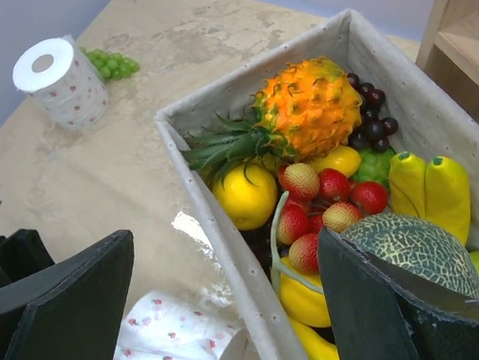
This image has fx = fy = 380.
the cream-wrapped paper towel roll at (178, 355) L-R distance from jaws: Left: 5 cm
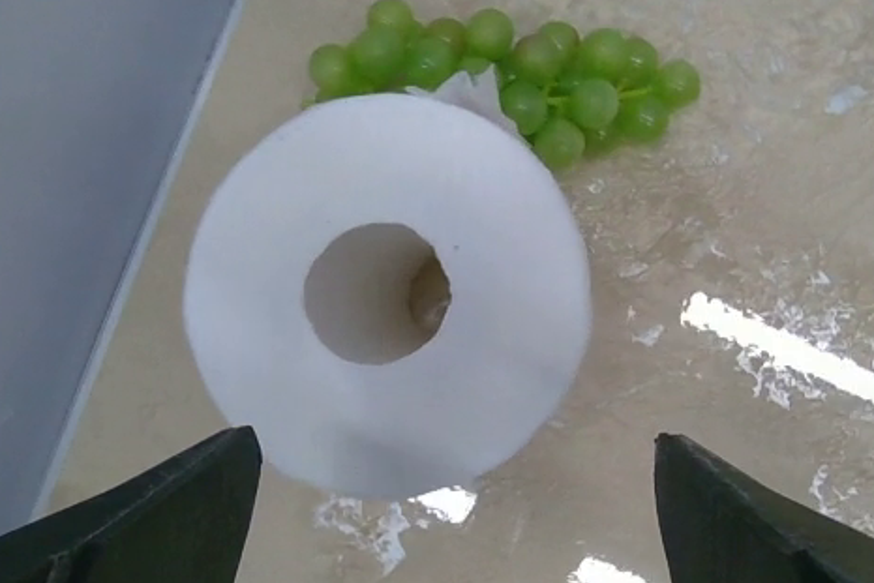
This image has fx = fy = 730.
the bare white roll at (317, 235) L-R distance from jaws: Left: 4 cm
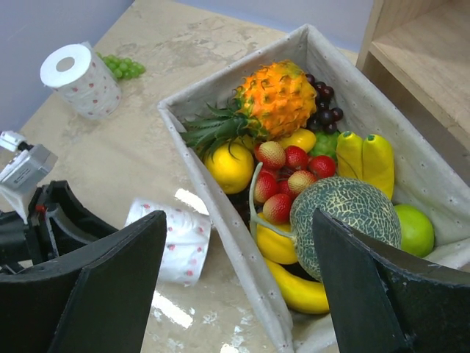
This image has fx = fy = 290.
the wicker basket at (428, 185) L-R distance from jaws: Right: 22 cm
